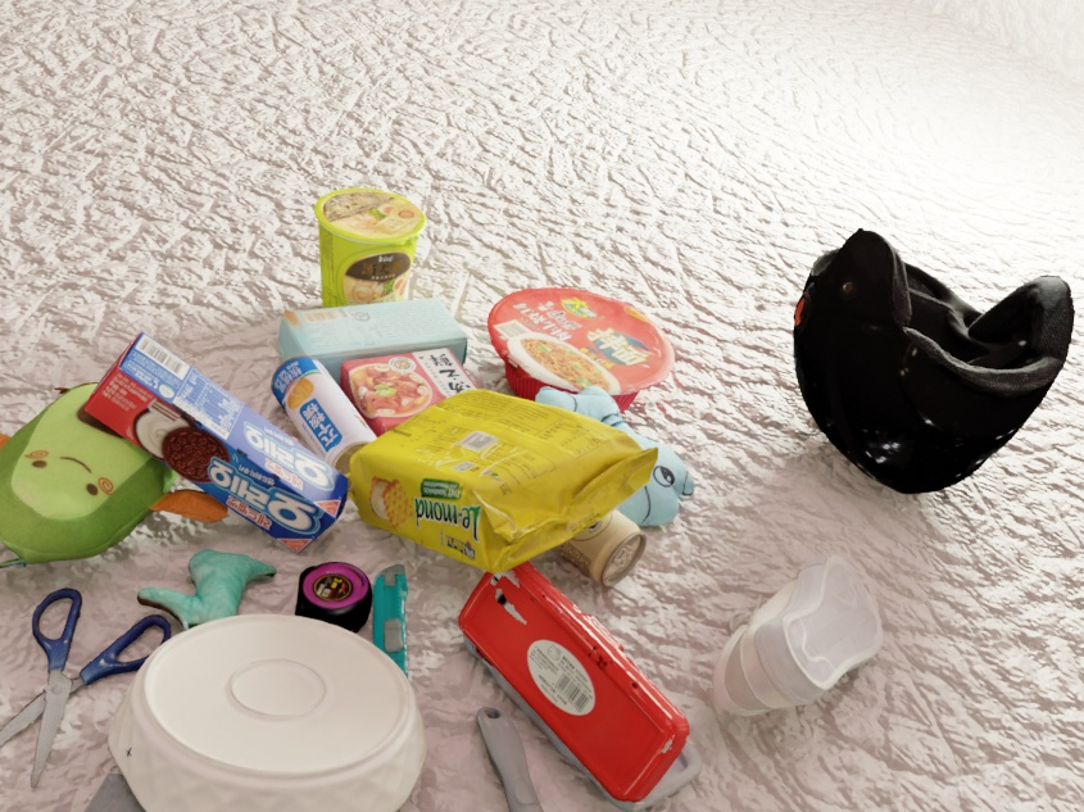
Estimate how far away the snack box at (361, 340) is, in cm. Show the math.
Endpoints: (277, 351), (465, 333)
Physical span ≈ 18.6 cm
Apparent span = √((465 - 277)² + (351 - 333)²) = 189 px
Focal length ≈ 1180 px
Distance from the camera = focal length · physical span / apparent span = 1180 · 18.6 / 189 = 116.1 cm
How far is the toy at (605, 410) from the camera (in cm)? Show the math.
Endpoints: (545, 386), (676, 516)
Physical span ≈ 16.7 cm
Apparent span = √((676 - 545)² + (516 - 386)²) = 185 px
Distance from the camera = focal length · physical span / apparent span = 1180 · 16.7 / 185 = 106.5 cm
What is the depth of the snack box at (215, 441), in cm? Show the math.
Endpoints: (107, 370), (332, 525)
Physical span ≈ 21.4 cm
Apparent span = √((332 - 107)² + (525 - 370)²) = 273 px
Distance from the camera = focal length · physical span / apparent span = 1180 · 21.4 / 273 = 92.5 cm
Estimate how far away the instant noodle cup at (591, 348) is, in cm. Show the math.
Endpoints: (489, 336), (674, 356)
Physical span ≈ 18.8 cm
Apparent span = √((674 - 489)² + (356 - 336)²) = 186 px
Distance from the camera = focal length · physical span / apparent span = 1180 · 18.8 / 186 = 119.3 cm
